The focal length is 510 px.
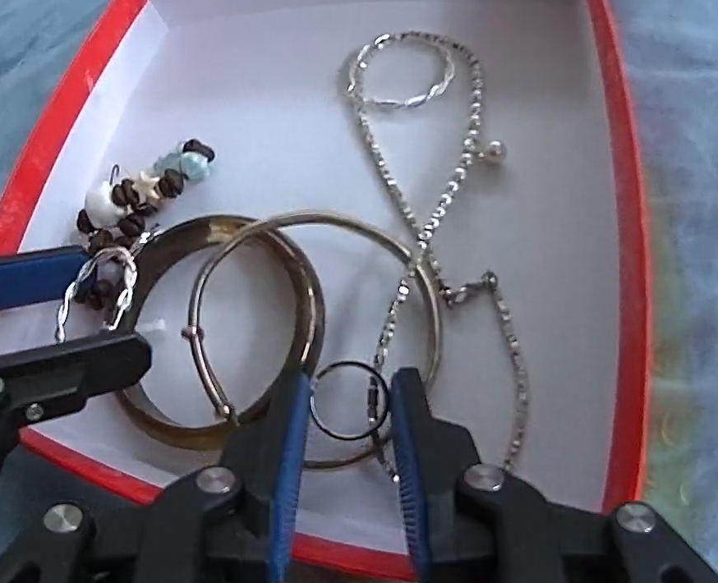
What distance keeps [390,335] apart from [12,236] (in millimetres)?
144

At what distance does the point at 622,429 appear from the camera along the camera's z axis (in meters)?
0.093

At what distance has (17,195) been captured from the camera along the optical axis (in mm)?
158

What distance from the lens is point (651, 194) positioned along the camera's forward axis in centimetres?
12.9

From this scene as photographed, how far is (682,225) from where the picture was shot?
12.3 centimetres

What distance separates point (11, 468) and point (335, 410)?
125 mm

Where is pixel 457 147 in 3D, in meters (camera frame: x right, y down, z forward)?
(0.032, -0.047, 0.157)

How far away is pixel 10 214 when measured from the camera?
15.6cm

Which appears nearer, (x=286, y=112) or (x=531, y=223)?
(x=531, y=223)

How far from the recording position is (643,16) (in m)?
0.156

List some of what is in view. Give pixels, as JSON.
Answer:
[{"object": "small dark ring", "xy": [348, 406]}]

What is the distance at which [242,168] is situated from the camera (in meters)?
0.174

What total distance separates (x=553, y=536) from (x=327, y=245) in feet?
0.358

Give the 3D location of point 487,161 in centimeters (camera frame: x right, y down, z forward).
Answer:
(4.1, -4.1, 15.2)

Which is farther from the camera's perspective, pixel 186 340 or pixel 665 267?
pixel 186 340

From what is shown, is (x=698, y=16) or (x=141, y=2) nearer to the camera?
(x=698, y=16)

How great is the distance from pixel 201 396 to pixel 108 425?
3.8cm

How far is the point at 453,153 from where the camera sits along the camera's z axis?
157 millimetres
